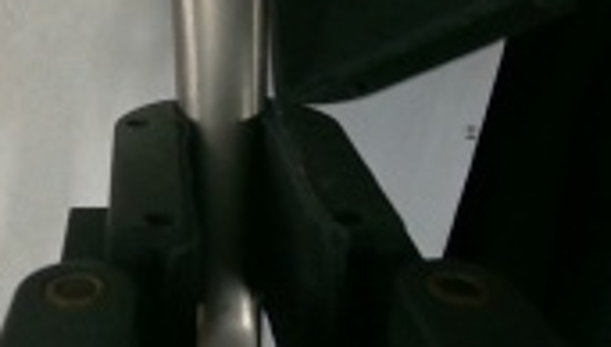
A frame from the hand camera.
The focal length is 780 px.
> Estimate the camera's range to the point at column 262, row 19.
about 9.2 centimetres
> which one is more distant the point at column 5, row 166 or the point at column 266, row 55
the point at column 5, row 166
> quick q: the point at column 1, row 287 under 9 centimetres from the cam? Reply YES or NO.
NO
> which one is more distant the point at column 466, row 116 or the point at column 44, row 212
the point at column 466, row 116
